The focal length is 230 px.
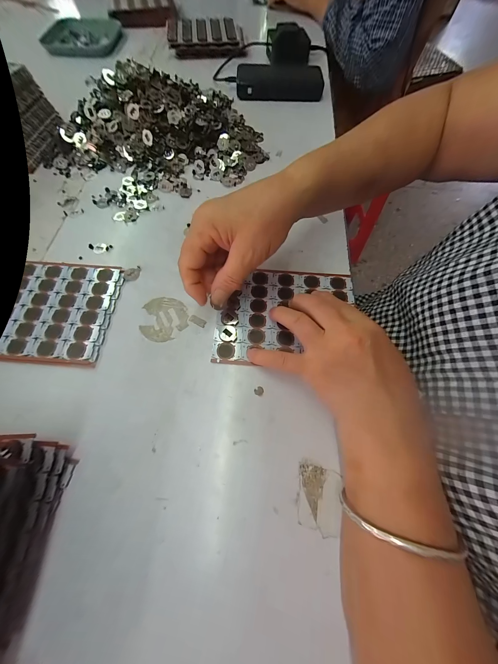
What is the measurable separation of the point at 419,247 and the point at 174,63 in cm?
131.8

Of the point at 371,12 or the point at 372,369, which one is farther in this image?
the point at 371,12

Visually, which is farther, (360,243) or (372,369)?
(360,243)

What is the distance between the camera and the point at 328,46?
512 mm

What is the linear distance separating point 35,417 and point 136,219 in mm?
247

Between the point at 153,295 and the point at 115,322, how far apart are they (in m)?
0.048

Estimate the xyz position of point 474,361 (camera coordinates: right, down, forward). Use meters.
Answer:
(0.166, 0.022, 0.166)

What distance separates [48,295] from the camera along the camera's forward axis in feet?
0.810

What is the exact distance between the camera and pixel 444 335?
183mm

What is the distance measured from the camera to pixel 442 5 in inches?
19.48

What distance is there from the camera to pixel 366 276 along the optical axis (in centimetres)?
119.5

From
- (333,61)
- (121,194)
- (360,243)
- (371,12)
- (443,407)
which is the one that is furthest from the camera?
(360,243)

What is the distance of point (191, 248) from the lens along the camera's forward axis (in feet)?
0.608

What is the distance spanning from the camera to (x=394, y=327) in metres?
0.246

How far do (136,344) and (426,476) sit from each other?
259mm

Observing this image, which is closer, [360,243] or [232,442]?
[232,442]

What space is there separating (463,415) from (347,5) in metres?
0.815

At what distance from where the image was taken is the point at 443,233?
118.9 cm

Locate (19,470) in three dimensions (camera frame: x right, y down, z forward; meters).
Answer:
(-0.168, 0.101, 0.165)

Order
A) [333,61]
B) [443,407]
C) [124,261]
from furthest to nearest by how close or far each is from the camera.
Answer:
[333,61] > [124,261] > [443,407]

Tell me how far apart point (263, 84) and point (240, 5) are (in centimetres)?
49.7

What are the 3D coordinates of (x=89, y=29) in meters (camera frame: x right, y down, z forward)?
(-0.337, -0.638, 0.476)

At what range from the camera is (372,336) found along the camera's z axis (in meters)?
0.179
